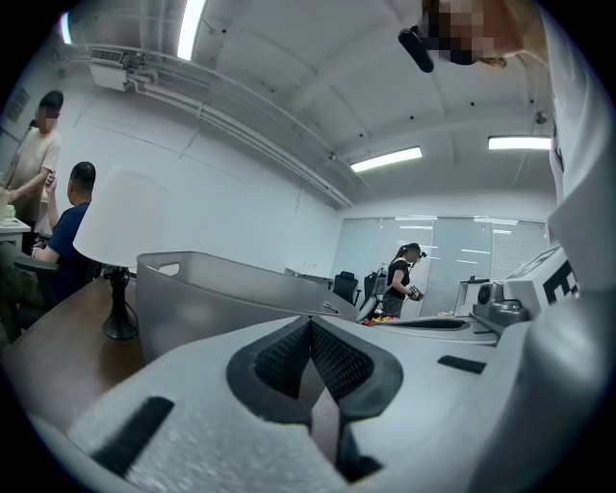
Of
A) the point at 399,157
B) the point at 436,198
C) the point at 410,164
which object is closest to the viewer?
the point at 399,157

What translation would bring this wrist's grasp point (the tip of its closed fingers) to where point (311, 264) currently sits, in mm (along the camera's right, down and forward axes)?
(81, 350, 2915)

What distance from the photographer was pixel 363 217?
3.36 m

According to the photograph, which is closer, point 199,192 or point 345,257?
point 199,192

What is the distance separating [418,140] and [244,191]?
3.40 m

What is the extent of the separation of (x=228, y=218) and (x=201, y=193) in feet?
2.05

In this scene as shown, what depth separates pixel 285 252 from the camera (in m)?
3.09

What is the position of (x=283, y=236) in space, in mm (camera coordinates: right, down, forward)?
(-501, -186, 3037)

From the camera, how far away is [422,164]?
7.968 feet

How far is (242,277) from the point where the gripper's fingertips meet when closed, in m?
0.32

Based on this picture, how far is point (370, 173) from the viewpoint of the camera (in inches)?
136.14

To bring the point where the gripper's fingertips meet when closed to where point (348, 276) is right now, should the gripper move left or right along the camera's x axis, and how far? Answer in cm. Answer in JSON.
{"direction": "right", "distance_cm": 90.3}

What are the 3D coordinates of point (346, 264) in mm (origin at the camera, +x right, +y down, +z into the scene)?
(940, 464, 3420)

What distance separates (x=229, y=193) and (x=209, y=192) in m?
0.35

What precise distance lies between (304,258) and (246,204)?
1737mm

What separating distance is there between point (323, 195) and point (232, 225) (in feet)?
7.90

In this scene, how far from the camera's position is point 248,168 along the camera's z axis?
8.110 feet

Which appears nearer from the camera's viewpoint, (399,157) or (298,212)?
(399,157)

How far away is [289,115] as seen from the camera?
1.66m

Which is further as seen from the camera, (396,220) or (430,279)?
(396,220)

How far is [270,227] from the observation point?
285.4cm

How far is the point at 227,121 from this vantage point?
1.65 m

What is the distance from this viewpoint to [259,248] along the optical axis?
2.74 meters

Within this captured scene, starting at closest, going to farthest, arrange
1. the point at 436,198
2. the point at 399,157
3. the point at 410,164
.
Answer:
1. the point at 399,157
2. the point at 436,198
3. the point at 410,164

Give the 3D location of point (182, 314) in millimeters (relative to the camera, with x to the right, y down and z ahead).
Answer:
(-145, 81, 128)

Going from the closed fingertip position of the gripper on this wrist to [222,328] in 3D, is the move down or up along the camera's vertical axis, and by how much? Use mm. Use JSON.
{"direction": "down", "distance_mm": 45}

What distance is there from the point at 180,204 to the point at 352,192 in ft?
12.81
